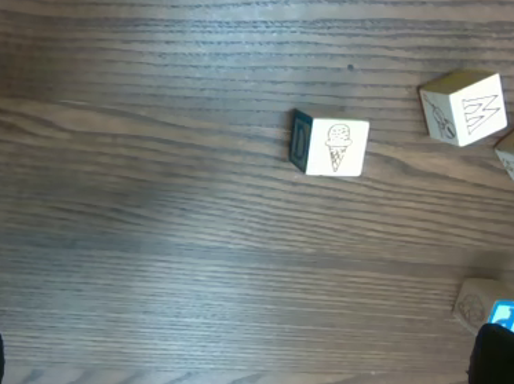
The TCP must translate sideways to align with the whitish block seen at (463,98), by 12.1 centimetres right.
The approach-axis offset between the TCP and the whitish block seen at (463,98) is 15.6 centimetres.
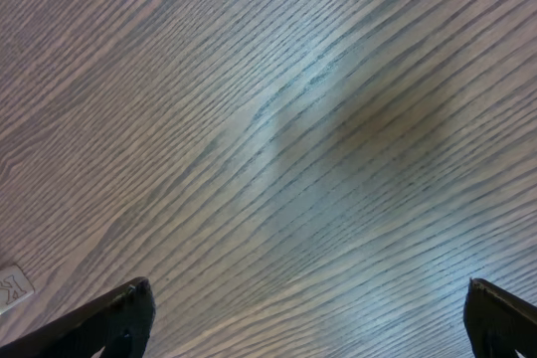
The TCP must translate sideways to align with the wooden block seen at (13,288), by 25.0 centimetres left.
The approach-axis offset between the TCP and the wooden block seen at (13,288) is 13.4 centimetres.
